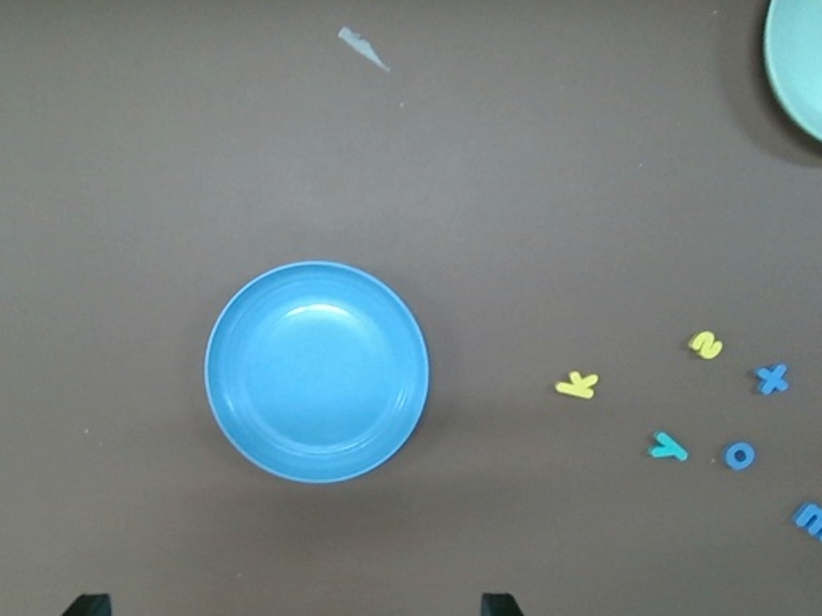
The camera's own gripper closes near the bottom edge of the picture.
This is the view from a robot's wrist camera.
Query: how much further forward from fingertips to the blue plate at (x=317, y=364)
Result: 40.6 cm
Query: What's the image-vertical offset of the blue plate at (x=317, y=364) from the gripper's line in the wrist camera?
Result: up by 3.4 cm
